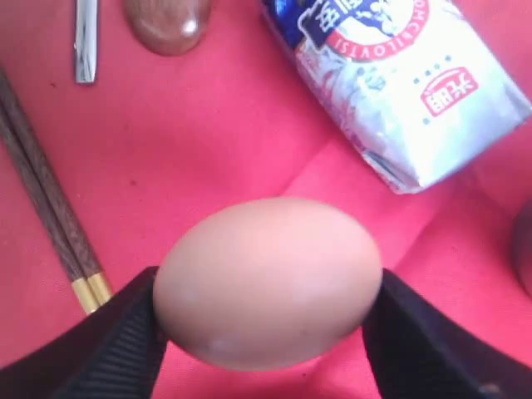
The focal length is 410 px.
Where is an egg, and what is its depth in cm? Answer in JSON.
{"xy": [274, 278], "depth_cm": 8.8}
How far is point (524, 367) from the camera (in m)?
0.070
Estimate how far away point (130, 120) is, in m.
0.187
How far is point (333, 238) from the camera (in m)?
0.095
